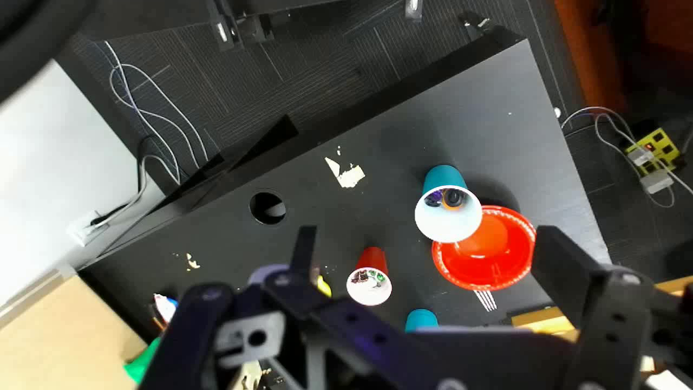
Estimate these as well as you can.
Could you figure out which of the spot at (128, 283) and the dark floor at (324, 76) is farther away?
the dark floor at (324, 76)
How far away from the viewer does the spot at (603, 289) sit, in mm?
109mm
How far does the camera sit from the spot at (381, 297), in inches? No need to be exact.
29in
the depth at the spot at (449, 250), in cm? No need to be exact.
75cm
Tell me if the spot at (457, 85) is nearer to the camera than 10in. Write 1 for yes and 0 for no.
0
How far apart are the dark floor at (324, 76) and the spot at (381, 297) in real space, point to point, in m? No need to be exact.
0.93m
